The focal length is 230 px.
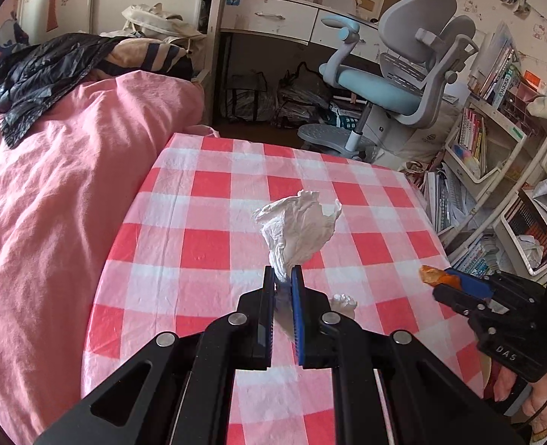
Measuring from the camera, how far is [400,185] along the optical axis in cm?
42.0

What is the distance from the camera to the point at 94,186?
23.0 centimetres

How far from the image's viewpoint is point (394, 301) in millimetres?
253

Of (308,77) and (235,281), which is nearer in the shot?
(235,281)

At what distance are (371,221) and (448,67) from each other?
1.868 ft

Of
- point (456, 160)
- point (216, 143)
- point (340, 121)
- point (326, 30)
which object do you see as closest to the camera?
point (216, 143)

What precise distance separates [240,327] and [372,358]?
0.048 m

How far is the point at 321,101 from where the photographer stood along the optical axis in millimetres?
1312

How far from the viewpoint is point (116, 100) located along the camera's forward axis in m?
0.346

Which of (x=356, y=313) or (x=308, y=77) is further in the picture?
(x=308, y=77)

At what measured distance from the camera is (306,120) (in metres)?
1.314

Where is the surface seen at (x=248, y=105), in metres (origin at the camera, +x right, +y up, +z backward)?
(-0.145, 0.670, -1.212)

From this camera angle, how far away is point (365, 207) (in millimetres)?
357

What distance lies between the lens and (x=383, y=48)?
0.796m

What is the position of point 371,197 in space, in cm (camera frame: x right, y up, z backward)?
(17.0, 4.2, -37.5)

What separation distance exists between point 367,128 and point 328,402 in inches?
49.83

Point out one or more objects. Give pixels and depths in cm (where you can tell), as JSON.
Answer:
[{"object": "smaller white paper wad", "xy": [343, 301], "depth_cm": 11.5}, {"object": "crumpled white tissue", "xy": [299, 230], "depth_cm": 11.7}, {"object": "checked tablecloth", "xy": [205, 211], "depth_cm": 28.9}, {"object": "black jacket", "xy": [39, 70]}]

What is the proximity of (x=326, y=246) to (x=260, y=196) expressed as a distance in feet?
0.378
